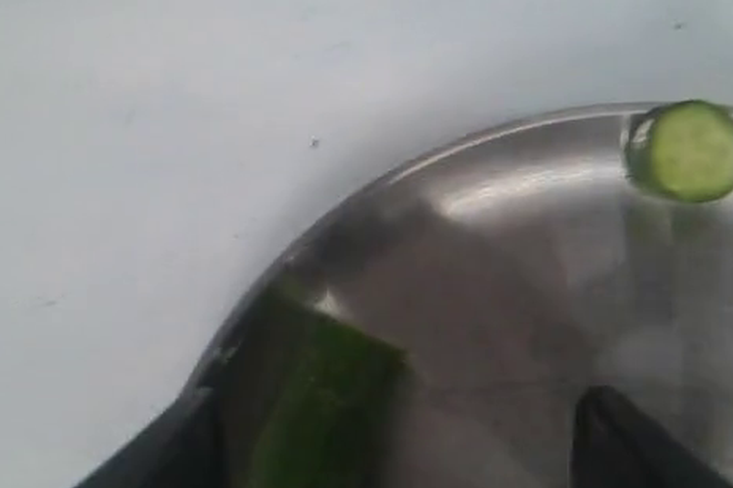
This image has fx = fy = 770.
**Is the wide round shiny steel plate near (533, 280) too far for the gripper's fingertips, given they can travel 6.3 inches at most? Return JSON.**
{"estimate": false}

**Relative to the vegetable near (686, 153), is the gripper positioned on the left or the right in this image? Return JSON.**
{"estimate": "left"}

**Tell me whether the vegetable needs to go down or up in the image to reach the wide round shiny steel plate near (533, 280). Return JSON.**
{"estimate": "down"}

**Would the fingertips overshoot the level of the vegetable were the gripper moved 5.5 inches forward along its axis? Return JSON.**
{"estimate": true}

